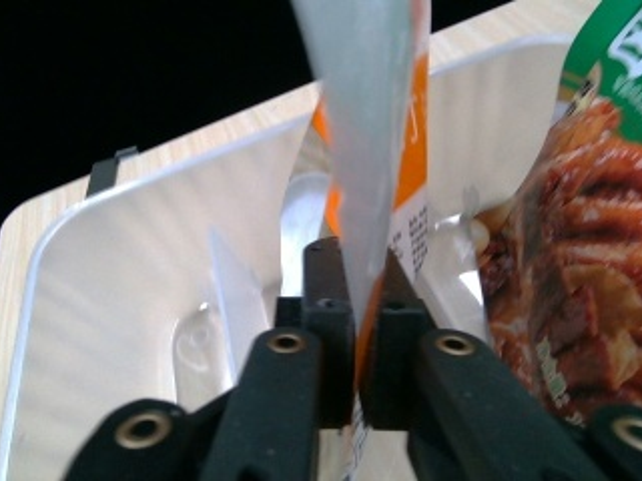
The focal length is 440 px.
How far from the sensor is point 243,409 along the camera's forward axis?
5.5 cm

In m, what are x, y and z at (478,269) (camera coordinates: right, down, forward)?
(0.080, 0.015, 0.225)

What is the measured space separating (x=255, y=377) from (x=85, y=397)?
0.13 metres

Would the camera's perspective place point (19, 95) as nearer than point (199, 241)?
No

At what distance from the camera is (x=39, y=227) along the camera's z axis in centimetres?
31.0

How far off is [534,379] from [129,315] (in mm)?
175

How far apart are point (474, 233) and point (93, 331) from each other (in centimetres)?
19.1

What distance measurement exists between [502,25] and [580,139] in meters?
0.23

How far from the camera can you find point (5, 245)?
0.31 m

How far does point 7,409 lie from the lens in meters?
0.13

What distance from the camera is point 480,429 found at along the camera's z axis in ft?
0.17

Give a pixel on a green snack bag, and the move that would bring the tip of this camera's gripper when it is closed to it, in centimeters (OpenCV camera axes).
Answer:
[620,201], offset (8.6, -1.8, 2.2)

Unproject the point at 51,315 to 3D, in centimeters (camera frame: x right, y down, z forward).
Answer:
(-10.0, 2.8, 15.7)

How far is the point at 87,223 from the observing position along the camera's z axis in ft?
0.57

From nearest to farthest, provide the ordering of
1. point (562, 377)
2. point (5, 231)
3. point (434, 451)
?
1. point (434, 451)
2. point (562, 377)
3. point (5, 231)

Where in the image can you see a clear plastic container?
(79,301)

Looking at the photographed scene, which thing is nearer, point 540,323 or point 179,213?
point 540,323

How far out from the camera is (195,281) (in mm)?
226

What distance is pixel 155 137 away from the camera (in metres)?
0.80
